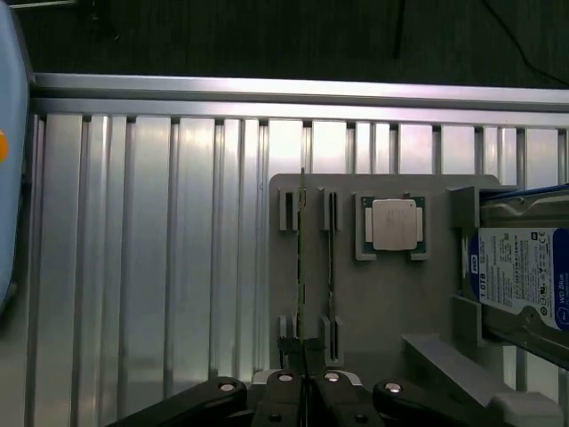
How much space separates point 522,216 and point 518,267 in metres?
0.03

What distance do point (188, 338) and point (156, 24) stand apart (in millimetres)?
1198

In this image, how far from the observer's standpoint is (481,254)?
274 millimetres

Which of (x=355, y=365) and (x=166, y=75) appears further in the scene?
(x=166, y=75)

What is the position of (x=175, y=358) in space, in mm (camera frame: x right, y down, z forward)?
(-95, 123, 304)

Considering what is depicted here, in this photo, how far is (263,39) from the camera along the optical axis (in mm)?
1178

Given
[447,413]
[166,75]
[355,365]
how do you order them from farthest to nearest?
[166,75]
[355,365]
[447,413]

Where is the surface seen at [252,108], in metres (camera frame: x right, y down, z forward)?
(-0.029, -0.098, 0.317)

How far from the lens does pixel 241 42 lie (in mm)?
1174

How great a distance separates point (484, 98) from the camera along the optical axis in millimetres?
322

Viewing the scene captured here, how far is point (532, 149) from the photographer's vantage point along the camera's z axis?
322 millimetres

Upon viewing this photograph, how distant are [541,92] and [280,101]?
0.801 ft

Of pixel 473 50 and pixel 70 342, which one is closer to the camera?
pixel 70 342

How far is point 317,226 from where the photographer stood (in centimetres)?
30.5

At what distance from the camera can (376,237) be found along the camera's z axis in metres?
0.29

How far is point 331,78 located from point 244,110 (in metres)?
0.96

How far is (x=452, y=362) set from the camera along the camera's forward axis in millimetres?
247

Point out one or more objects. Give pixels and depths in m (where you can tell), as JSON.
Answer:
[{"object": "square silver processor", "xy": [394, 222], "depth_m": 0.294}, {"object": "grey holder", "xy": [382, 302], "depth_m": 0.304}, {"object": "ram", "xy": [302, 267]}]
